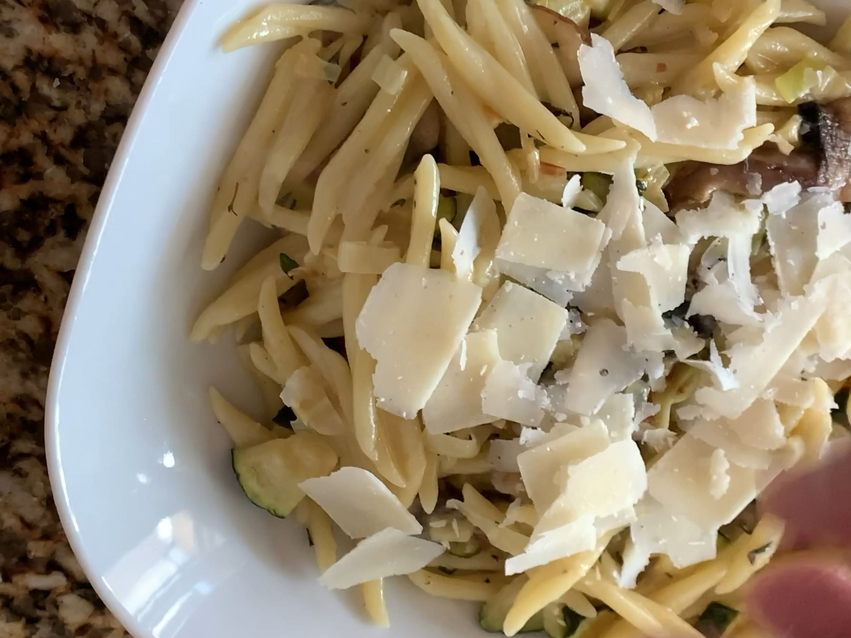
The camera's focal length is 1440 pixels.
Seen from the camera, the spot at pixel (x=312, y=488) lies at a depth of 34.9 cm.
The range from the camera to the shaved cheese slice near (x=414, y=332) is 33.2 cm.
As the crow flies, the shaved cheese slice near (x=414, y=332) to the brown mushroom piece near (x=740, y=177) is 8.8 cm.
The 3D distance between the spot at pixel (x=266, y=362) and the spot at pixel (x=312, y=488) comes to 3.3 cm.
The vector from the spot at pixel (x=644, y=604) to the spot at pixel (x=378, y=318) has a length of 10.4 cm.
